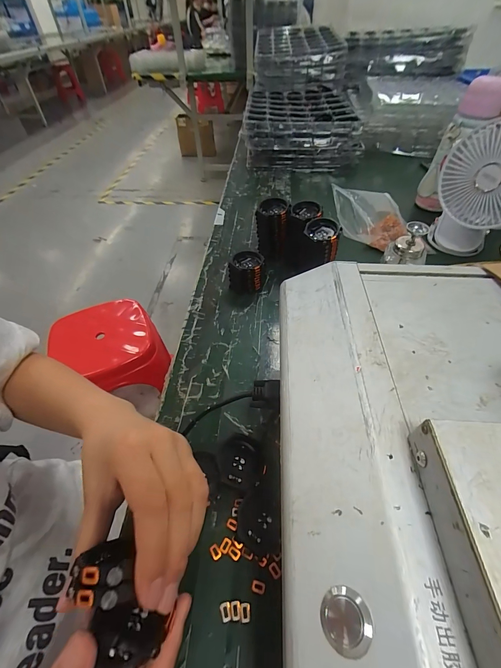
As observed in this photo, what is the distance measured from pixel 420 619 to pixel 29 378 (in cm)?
36.0

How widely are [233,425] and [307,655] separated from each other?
208mm

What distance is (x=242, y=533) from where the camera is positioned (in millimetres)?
256

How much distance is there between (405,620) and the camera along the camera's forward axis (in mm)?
117

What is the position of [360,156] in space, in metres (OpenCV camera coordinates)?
(0.294, -0.475, 0.784)

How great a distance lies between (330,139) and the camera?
76.0 cm

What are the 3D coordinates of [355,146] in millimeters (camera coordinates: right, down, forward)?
(276, -491, 769)

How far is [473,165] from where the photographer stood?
442 mm

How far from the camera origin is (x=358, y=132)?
0.746 metres

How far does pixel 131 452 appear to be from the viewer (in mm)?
187

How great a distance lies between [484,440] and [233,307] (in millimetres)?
348

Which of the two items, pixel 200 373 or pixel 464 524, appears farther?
pixel 200 373

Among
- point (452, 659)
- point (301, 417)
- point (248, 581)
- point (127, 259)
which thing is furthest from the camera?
point (127, 259)

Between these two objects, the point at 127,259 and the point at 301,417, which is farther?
the point at 127,259

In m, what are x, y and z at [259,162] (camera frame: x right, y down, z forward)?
(0.026, -0.471, 0.805)

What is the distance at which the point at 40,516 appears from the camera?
32.8cm

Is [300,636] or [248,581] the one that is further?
[248,581]

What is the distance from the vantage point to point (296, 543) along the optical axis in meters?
0.153

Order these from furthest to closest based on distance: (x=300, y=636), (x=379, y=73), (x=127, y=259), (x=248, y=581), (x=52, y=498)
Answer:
(x=127, y=259)
(x=379, y=73)
(x=52, y=498)
(x=248, y=581)
(x=300, y=636)

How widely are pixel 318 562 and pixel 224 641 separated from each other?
143 millimetres

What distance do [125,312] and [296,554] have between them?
90.2cm

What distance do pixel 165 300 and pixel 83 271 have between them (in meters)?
0.824

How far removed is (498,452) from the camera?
13.8 cm
